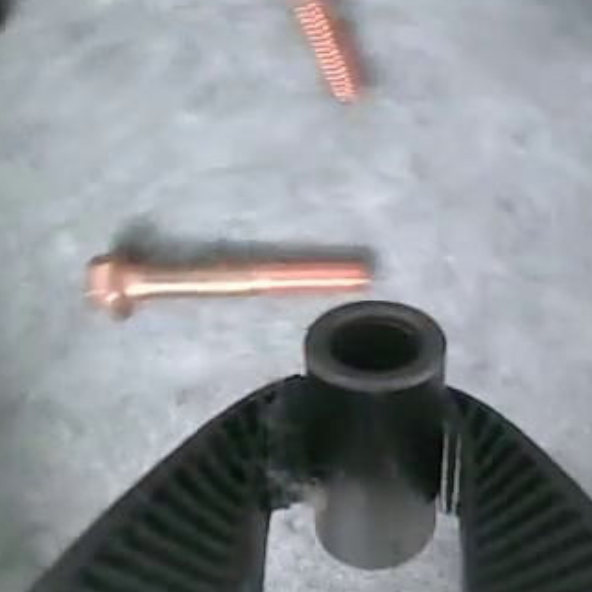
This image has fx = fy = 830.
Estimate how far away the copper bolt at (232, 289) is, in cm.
22.1
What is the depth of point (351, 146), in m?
0.222
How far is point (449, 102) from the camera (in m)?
0.217
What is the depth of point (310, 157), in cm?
22.4
